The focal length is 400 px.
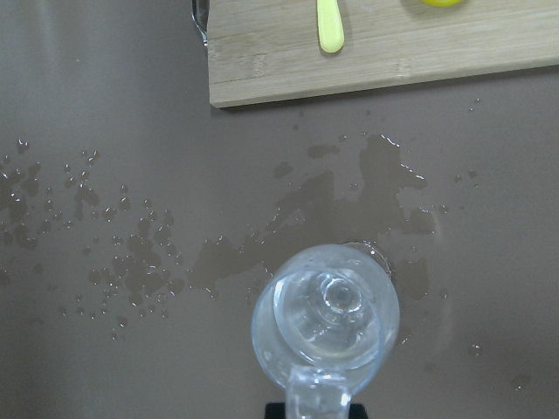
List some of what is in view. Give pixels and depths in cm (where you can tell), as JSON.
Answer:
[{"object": "held cube", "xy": [316, 397], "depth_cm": 14.5}, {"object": "glass", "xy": [327, 319]}]

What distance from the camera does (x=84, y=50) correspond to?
46.4cm

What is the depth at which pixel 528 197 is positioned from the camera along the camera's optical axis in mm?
339

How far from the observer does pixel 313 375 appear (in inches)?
5.92

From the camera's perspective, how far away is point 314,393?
0.146 m

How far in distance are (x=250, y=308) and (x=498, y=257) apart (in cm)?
23.0

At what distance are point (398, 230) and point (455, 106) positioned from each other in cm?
11.9

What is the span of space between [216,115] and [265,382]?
27.3 centimetres

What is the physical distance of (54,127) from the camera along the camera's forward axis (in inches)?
18.60

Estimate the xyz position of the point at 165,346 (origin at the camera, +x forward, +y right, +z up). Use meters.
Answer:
(0.424, -0.121, -0.146)

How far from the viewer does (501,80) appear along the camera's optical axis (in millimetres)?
347

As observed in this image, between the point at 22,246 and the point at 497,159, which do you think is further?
the point at 22,246

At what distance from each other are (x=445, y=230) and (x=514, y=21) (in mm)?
182

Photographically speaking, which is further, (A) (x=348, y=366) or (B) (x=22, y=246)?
(B) (x=22, y=246)

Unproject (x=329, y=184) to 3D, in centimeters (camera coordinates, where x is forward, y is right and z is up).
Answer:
(38.4, 4.7, 2.2)

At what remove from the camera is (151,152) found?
1.433 ft

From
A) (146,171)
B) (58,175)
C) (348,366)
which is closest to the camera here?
(348,366)

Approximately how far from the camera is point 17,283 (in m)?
0.479
